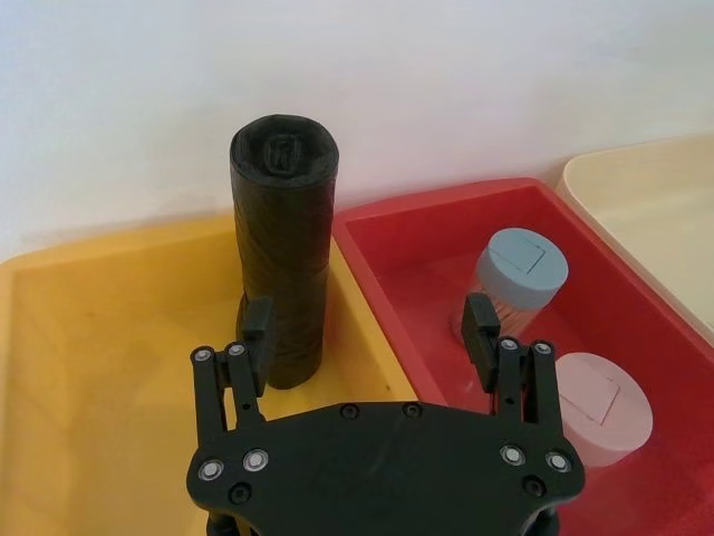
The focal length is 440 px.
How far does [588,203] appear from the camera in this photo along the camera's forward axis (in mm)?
425

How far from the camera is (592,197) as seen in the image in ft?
1.38

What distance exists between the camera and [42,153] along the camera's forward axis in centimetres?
19.6

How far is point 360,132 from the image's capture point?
10.43 inches

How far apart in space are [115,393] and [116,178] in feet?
0.42

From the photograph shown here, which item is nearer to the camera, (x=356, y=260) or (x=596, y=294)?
(x=356, y=260)

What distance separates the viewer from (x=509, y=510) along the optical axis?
0.09m

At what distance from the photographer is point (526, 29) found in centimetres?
26.8

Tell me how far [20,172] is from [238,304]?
149 mm

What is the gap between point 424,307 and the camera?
0.34 m

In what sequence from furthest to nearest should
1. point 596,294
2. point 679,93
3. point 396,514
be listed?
1. point 679,93
2. point 596,294
3. point 396,514

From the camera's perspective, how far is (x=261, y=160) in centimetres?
17.4

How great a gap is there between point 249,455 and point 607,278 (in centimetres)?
28.9

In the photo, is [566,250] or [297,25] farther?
[566,250]

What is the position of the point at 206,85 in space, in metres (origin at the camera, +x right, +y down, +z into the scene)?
(-0.071, -0.087, 0.207)

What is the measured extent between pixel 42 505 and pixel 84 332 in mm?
107

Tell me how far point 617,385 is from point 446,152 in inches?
7.14

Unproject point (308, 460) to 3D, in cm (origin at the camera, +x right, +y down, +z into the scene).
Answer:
(-1.1, 4.6, 10.5)

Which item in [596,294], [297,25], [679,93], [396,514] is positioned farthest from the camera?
[679,93]

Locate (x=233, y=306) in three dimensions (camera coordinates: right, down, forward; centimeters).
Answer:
(-8.7, 2.6, 31.1)

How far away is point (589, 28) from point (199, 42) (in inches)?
9.95

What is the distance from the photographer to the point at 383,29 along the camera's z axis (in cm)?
22.8
